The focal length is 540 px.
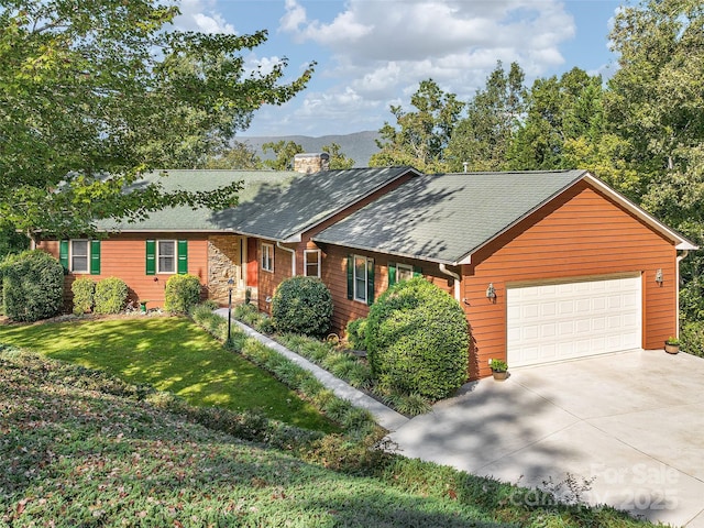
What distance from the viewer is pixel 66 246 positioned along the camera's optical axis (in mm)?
19797

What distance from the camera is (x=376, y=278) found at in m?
14.2

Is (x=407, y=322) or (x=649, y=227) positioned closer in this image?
(x=407, y=322)

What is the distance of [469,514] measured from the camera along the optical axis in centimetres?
500

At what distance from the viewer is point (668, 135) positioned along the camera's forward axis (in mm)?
16859

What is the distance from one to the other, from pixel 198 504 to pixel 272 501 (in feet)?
1.91

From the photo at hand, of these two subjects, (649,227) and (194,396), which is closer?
(194,396)

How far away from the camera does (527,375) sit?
11.6m

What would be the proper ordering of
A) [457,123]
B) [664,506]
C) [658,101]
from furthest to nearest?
[457,123] → [658,101] → [664,506]

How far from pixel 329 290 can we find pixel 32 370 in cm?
846

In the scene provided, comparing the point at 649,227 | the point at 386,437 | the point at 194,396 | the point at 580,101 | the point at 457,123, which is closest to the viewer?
the point at 386,437

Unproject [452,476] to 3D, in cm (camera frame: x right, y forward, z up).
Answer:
(122, 650, -258)

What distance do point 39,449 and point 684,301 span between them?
17.8 meters

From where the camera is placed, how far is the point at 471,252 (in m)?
10.9

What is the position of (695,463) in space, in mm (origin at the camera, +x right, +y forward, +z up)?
(4878, 7617, -2833)

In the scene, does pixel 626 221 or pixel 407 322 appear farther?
pixel 626 221

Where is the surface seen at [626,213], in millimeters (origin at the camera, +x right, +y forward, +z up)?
(6658, 13023, 1214)

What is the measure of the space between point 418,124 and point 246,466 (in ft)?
128

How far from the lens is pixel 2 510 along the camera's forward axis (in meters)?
3.91

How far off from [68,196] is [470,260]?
24.0 ft

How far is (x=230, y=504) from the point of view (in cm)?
423

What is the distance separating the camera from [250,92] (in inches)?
399

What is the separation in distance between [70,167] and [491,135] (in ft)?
141
